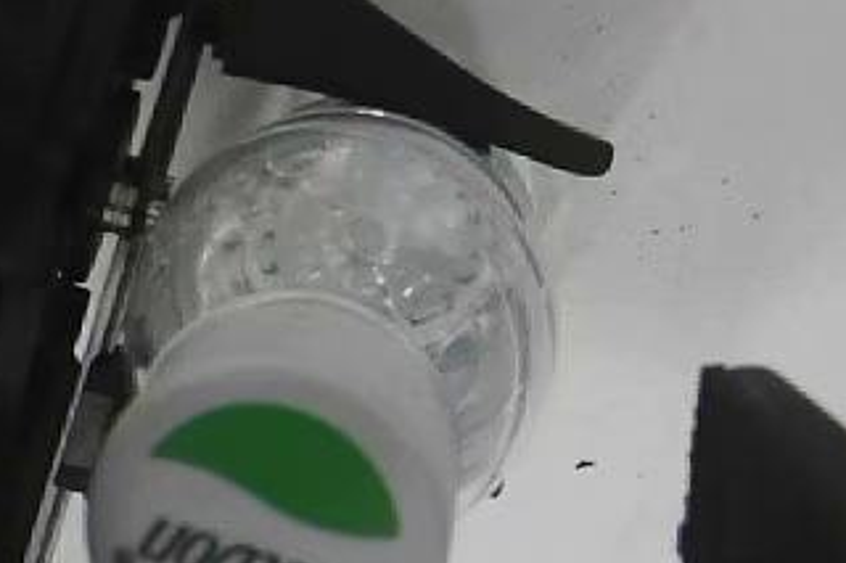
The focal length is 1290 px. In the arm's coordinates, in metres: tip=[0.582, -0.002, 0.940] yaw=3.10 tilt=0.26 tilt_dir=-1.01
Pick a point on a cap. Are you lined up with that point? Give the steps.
Cap: at (270, 508)
Where the gripper would land: (355, 469)
Error right in the picture ≈ -0.005 m
Error up in the picture ≈ 0.003 m
Picture right, in the arm's axes = (cos(yaw), sin(yaw)) = (cos(3.10), sin(3.10)) = (-0.999, 0.042)
Picture up, in the arm's axes = (-sin(yaw), cos(yaw)) = (-0.042, -0.999)
Move = error right * picture right + error up * picture up = -0.005 * (-0.999, 0.042) + 0.003 * (-0.042, -0.999) = (0.005, -0.003) m
New position = tip + move = (0.582, -0.002) + (0.005, -0.003) = (0.587, -0.005) m
Distance to move = sqrt(0.005^2 + (-0.003)^2) = 0.006 m
Lined up (within 0.02 m)? 0.006 < 0.02, so yes
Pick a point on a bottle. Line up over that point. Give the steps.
Bottle: at (342, 331)
Where the gripper would land: (355, 469)
Error right in the picture ≈ -0.001 m
Error up in the picture ≈ 0.014 m
Picture right, in the arm's axes = (cos(yaw), sin(yaw)) = (cos(3.10), sin(3.10)) = (-0.999, 0.042)
Picture up, in the arm's axes = (-sin(yaw), cos(yaw)) = (-0.042, -0.999)
Move = error right * picture right + error up * picture up = -0.001 * (-0.999, 0.042) + 0.014 * (-0.042, -0.999) = (0.000, -0.014) m
New position = tip + move = (0.582, -0.002) + (0.000, -0.014) = (0.582, -0.016) m
Distance to move = sqrt(0.000^2 + (-0.014)^2) = 0.014 m
Lined up before moving (within 0.02 m)? 0.014 < 0.02, so yes
